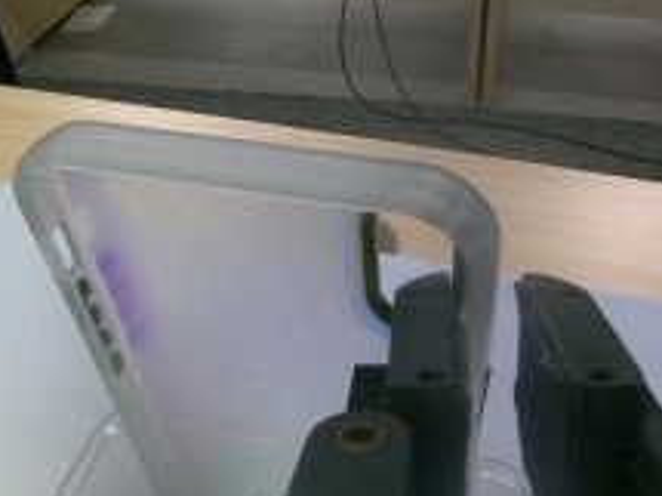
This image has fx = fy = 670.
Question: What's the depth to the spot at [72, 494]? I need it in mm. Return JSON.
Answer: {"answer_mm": 224}

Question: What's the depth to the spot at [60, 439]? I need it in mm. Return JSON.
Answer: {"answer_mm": 240}

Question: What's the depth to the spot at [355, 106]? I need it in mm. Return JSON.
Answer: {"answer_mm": 1599}

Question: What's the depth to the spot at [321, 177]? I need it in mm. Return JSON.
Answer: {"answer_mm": 90}

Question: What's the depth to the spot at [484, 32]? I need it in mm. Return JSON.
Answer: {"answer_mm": 1377}

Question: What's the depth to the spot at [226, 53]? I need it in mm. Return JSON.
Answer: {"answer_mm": 1783}

